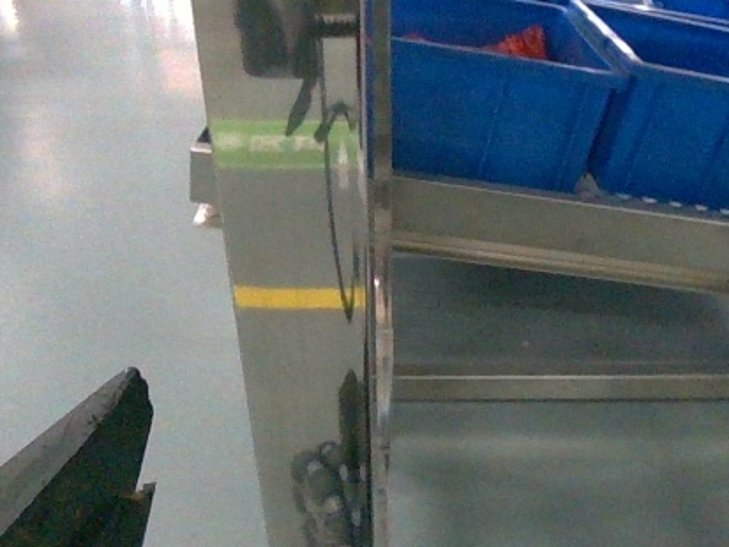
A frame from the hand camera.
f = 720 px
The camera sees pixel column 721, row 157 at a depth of 34.5 inches.
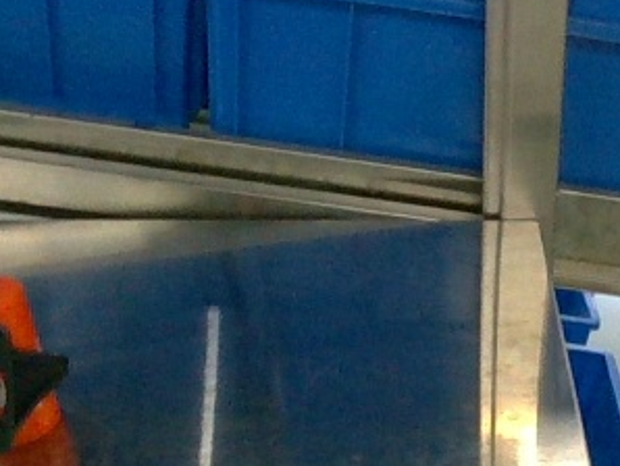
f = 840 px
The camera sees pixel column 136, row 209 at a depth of 32.0 inches.
